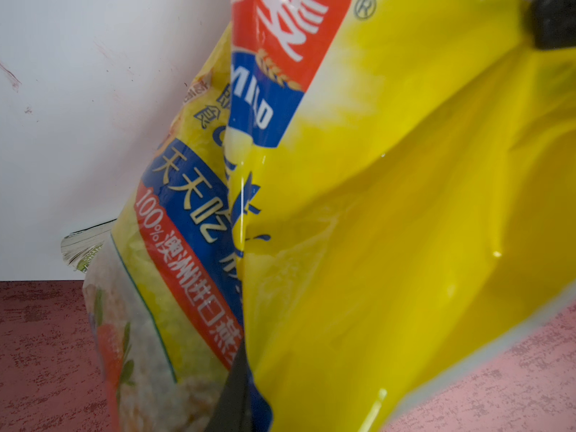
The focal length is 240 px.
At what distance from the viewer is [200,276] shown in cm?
10.4

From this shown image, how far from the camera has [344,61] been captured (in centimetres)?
9.8

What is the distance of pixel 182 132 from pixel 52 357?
57.2 cm

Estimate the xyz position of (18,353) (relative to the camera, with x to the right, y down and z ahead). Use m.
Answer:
(-0.476, 0.227, 0.383)

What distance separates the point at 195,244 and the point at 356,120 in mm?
87

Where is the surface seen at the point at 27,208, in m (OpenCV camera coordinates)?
(-0.336, -0.008, 0.278)

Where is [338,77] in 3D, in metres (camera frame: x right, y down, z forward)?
(0.019, -0.051, 0.098)

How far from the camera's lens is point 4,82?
17.7cm

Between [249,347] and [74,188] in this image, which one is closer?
[249,347]

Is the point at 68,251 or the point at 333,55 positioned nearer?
the point at 333,55

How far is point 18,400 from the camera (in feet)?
1.18

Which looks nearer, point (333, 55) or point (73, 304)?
point (333, 55)

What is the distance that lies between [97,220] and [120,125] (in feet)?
0.60

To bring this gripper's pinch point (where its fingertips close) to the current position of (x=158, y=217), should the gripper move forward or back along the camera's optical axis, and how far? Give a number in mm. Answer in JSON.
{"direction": "forward", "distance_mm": 20}

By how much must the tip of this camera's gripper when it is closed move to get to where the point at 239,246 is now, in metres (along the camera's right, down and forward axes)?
(-0.011, -0.037, 0.006)

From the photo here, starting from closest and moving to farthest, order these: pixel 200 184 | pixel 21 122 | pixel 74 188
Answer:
pixel 200 184
pixel 21 122
pixel 74 188

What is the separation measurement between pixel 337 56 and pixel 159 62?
21.6 cm

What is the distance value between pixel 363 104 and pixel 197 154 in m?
0.08

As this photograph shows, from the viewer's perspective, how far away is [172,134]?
0.445ft

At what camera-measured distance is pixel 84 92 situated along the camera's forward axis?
21.3cm

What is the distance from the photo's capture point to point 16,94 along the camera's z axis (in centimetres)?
18.7

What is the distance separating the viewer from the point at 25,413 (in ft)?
1.18

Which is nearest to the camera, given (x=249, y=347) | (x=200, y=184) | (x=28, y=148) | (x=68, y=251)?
(x=249, y=347)

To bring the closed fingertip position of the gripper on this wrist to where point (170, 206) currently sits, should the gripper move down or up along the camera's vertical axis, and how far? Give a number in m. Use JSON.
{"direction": "up", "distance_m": 0.053}

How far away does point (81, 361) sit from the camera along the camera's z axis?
1.517 feet

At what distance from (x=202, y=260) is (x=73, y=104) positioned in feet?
0.78

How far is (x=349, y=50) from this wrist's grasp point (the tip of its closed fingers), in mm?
115
